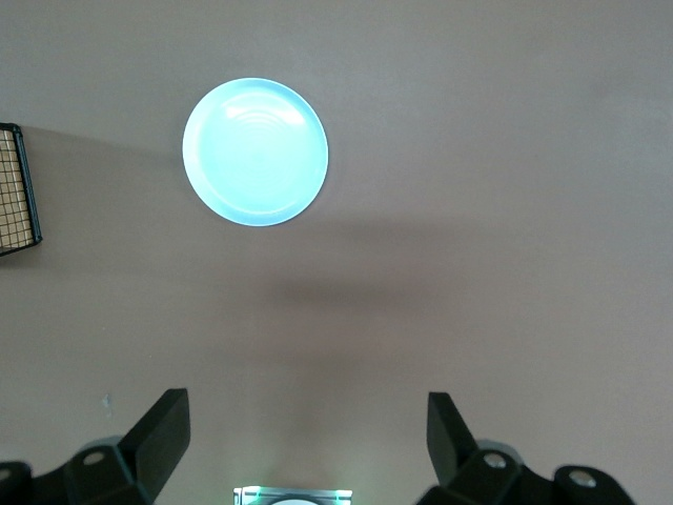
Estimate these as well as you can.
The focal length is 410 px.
Estimate the distance from the camera to the light-blue plate. Use centimetres. A rough figure will do. Format: JSON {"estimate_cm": 53}
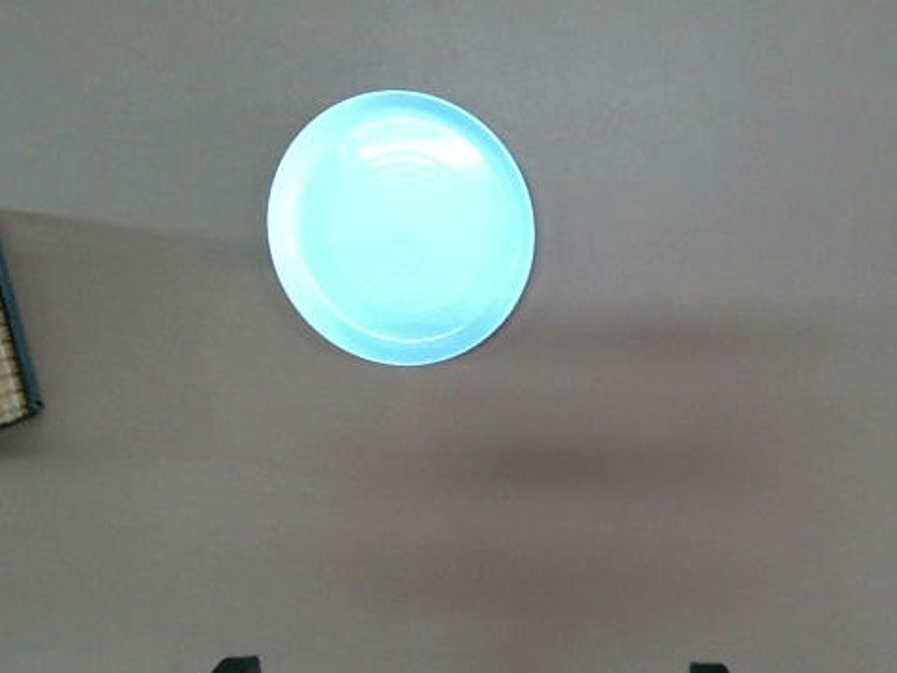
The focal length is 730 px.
Estimate the distance from the camera to the light-blue plate. Use centimetres. A rough figure will do. Format: JSON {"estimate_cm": 51}
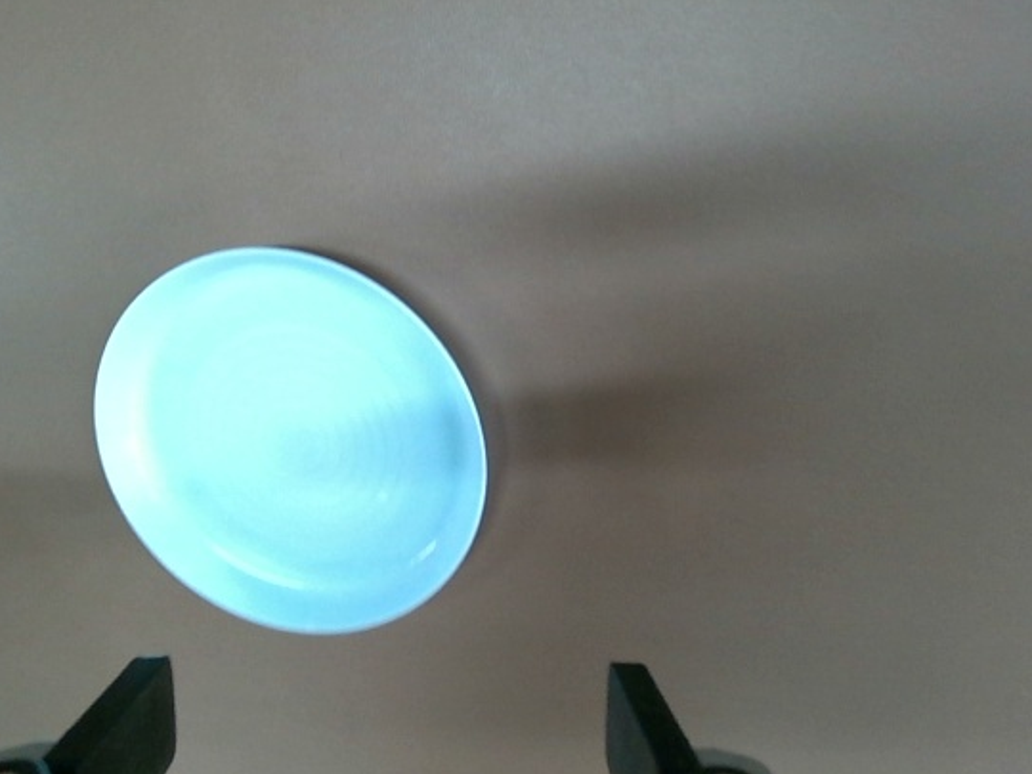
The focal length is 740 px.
Estimate the distance from the camera to the light-blue plate. Use centimetres. A rough figure will do. Format: JSON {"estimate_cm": 35}
